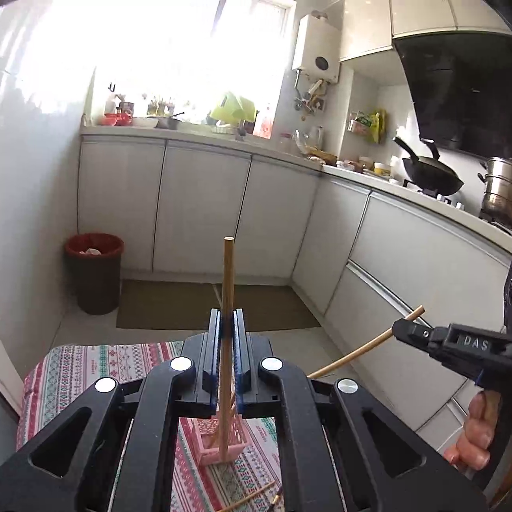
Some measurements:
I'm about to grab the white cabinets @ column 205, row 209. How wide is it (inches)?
That'd be about 15.6 in.

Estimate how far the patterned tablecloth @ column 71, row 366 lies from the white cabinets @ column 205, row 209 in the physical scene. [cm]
Looks like 91.5 cm.

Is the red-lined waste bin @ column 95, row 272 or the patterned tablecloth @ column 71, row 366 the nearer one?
The patterned tablecloth is closer to the camera.

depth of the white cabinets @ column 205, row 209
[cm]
Depth: 116.5 cm.

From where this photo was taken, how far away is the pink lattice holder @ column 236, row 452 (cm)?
About 29.8 cm.

